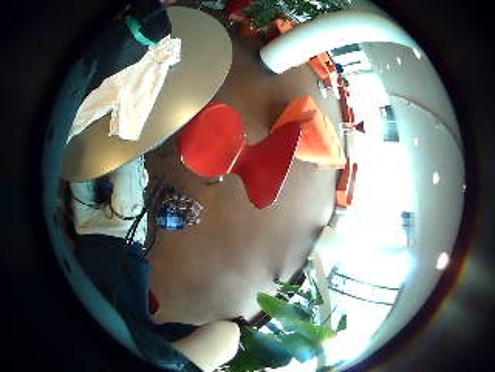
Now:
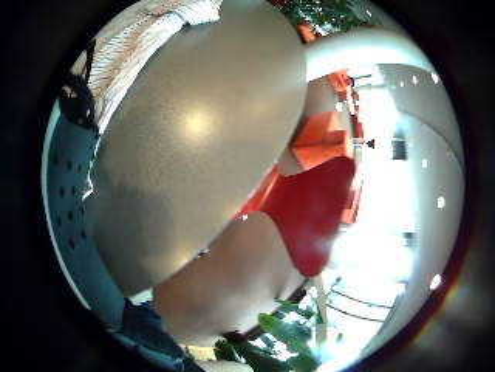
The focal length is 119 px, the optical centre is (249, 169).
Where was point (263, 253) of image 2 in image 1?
[254, 229]
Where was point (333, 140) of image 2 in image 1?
[305, 119]
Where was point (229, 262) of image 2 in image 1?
[221, 237]
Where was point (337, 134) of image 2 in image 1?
[310, 113]
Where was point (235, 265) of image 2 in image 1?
[228, 241]
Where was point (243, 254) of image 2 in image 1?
[234, 230]
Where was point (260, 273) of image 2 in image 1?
[253, 250]
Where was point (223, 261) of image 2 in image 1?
[215, 236]
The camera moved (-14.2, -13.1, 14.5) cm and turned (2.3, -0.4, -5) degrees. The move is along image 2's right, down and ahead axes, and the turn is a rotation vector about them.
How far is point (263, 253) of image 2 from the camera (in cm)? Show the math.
Same point in image 1: (254, 229)
Lens distortion: too large to triangulate
Depth: about 101.6 cm
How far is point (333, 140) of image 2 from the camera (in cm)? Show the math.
Same point in image 1: (305, 119)
Lens distortion: too large to triangulate
Depth: about 85.1 cm
